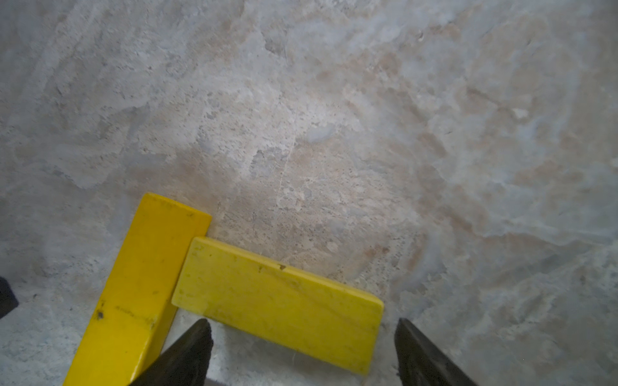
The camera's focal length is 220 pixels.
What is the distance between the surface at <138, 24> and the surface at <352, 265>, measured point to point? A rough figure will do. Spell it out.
Nineteen centimetres
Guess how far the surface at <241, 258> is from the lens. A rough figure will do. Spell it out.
Ten centimetres
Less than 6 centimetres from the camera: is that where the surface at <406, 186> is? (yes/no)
No
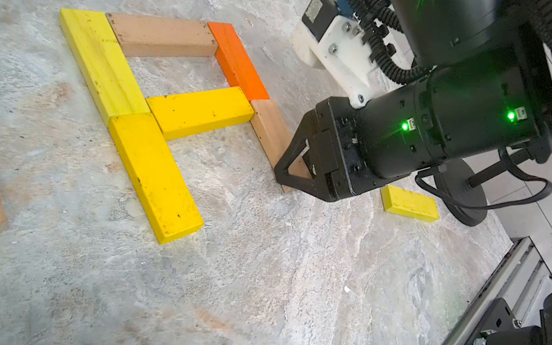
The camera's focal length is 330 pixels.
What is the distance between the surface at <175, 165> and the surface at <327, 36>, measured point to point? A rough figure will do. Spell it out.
Fifteen centimetres
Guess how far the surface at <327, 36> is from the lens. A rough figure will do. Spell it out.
Twenty-six centimetres
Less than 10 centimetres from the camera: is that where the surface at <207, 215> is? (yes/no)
No
